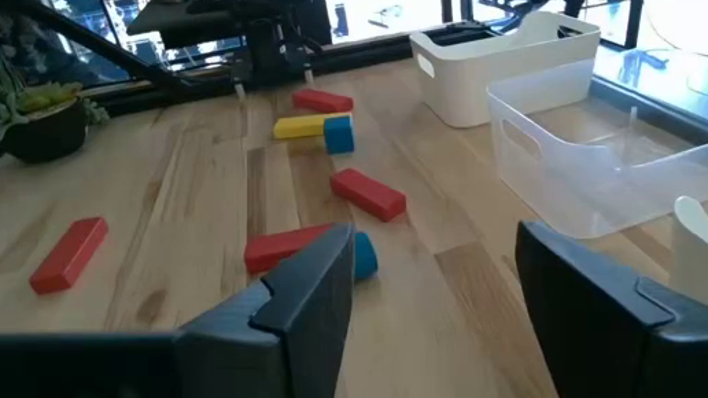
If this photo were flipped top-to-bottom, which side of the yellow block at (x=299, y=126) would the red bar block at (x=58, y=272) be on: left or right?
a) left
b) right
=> a) left
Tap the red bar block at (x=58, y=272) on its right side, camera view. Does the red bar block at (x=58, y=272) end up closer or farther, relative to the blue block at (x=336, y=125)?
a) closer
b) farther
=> b) farther
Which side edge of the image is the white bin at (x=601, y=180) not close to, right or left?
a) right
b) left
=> b) left
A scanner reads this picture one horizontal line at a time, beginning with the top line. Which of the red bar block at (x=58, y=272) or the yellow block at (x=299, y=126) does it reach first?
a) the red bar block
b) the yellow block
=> b) the yellow block
